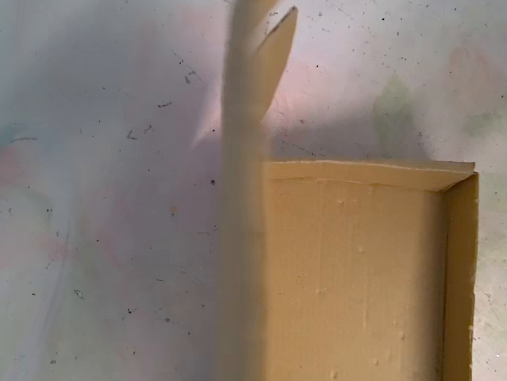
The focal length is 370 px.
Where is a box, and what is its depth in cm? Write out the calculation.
Position in the image: (370, 227)
Endpoints: (260, 337), (470, 343)
Apparent size = √((470 - 260)² + (343 - 337)²) = 210 px
True size ≈ 13.4 cm
Distance = focal length · true size / apparent size = 370 · 13.4 / 210 = 23.6 cm
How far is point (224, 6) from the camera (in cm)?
25.9
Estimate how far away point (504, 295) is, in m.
0.270
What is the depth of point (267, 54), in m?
0.260
